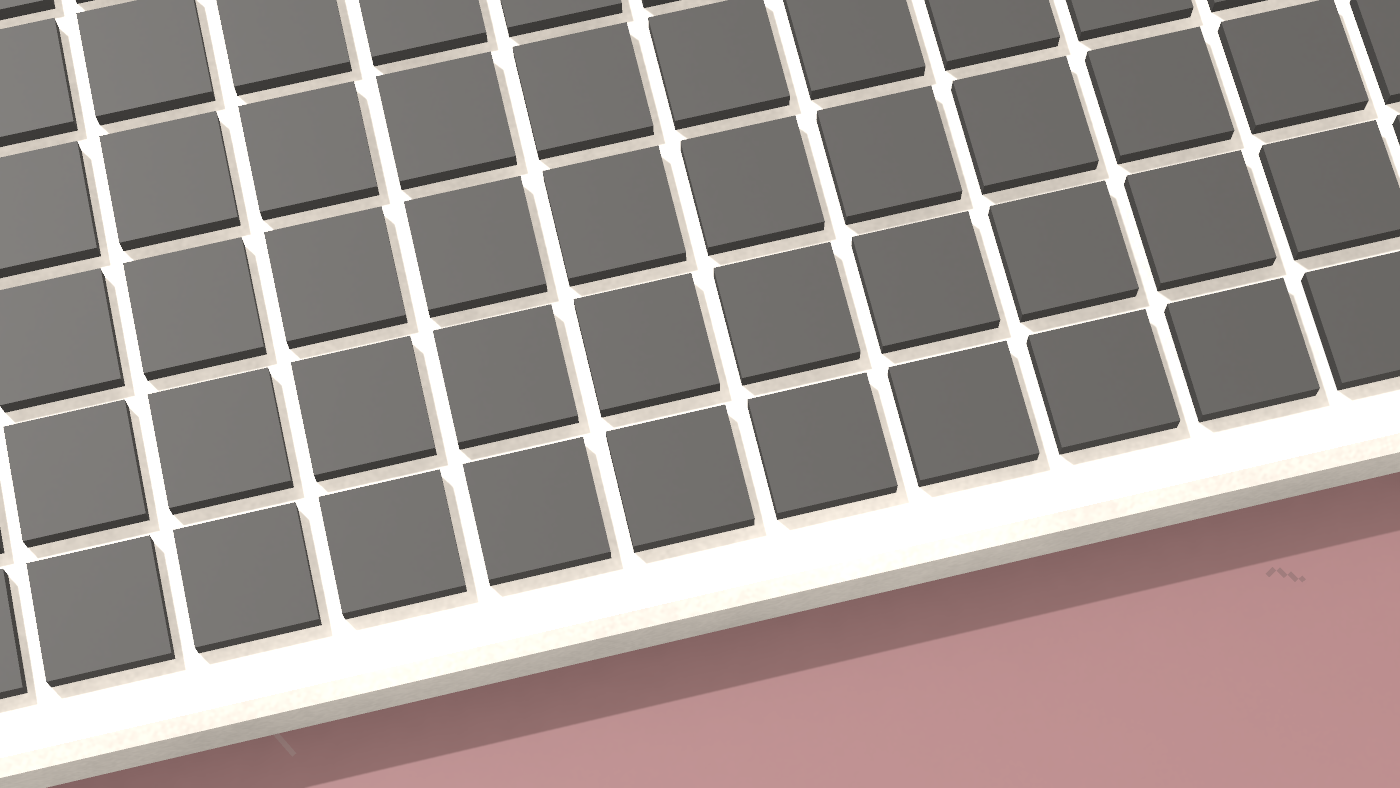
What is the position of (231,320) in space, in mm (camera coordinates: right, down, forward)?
(-62, -10, 381)

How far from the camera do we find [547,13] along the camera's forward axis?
39.6cm

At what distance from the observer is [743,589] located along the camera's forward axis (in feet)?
1.22

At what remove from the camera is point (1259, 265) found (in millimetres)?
385

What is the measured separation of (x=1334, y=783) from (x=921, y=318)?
3.19 inches

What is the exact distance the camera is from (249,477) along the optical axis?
1.225 feet

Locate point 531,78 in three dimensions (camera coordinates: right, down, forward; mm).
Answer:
(-23, -43, 393)

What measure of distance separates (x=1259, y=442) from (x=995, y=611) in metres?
0.04

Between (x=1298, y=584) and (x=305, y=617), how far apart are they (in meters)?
0.13

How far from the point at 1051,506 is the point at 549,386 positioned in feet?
0.22

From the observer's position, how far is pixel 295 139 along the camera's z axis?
15.34 inches

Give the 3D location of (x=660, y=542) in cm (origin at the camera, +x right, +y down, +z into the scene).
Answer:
(-0.5, 1.9, 37.2)

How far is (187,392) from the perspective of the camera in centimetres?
37.7

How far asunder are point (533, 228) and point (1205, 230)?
9.0cm

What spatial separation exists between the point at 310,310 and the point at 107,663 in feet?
0.17

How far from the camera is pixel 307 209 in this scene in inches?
15.31

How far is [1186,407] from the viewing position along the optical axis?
0.38 metres

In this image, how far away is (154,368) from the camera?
379mm
